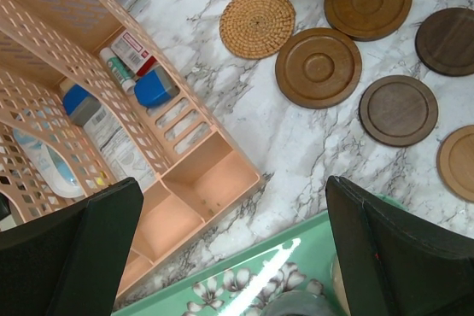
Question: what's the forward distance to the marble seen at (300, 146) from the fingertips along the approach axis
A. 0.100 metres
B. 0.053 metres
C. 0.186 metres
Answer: C.

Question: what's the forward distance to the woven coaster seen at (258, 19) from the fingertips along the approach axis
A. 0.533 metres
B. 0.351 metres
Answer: B.

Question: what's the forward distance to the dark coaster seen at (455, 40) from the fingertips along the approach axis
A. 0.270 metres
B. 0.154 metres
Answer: A.

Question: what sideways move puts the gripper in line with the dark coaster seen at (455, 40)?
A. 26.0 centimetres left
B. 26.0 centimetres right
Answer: B.

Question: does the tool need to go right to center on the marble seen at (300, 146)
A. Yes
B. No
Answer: A.

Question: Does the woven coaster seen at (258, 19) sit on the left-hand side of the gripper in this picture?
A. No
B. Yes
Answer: A.

